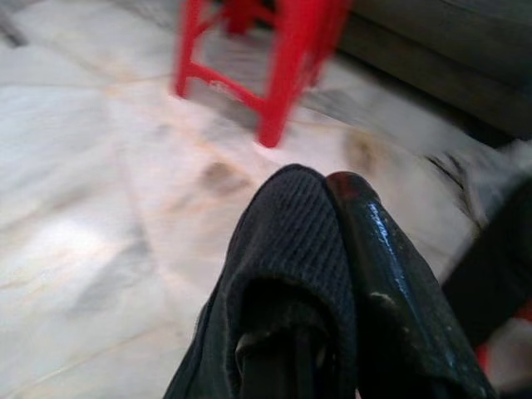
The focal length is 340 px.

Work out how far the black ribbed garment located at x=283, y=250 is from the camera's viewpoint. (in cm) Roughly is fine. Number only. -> 6
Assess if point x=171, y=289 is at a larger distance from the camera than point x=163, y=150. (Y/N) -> N
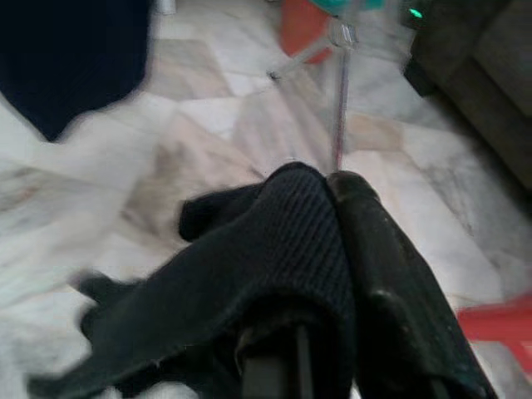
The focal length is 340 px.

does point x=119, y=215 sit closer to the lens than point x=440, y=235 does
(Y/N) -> Y
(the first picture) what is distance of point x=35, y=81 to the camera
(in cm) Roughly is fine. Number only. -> 84
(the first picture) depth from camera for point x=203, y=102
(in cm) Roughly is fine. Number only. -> 92
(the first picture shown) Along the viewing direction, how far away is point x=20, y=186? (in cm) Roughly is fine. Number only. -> 75
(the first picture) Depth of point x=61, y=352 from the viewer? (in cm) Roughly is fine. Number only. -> 61
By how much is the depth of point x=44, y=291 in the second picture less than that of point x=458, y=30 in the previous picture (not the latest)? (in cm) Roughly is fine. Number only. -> 18
